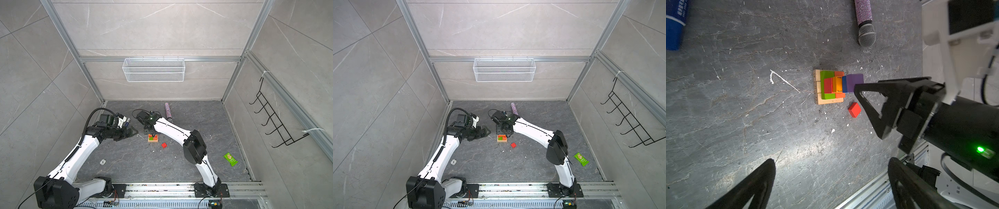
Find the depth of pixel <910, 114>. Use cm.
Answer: 11.4
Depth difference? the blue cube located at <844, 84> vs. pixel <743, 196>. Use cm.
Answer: 15.7
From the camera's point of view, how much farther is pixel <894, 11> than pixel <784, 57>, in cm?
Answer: 23.1
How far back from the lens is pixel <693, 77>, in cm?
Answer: 16.9
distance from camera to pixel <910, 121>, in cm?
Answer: 11.4
